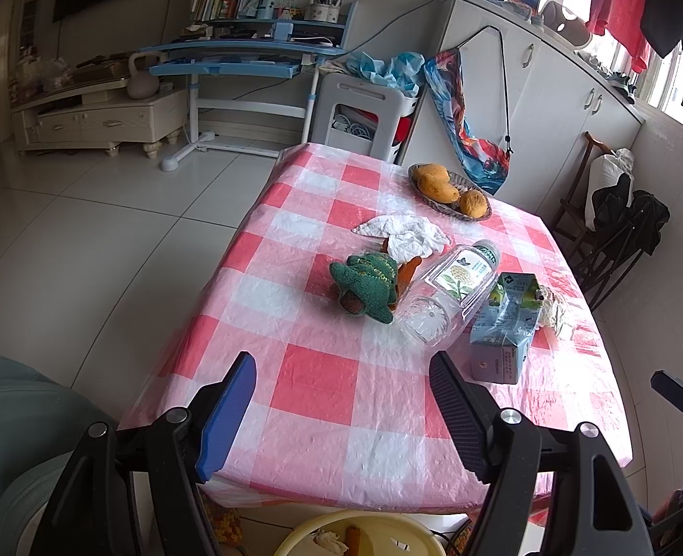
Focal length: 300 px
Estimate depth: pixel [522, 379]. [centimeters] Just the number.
23.9
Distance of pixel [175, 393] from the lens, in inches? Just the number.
6.6
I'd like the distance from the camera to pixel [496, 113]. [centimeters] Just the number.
99.3
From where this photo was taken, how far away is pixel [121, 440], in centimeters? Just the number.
6.1
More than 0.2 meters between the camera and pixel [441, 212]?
Yep
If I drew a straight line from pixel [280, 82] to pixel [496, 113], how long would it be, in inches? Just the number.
38.9
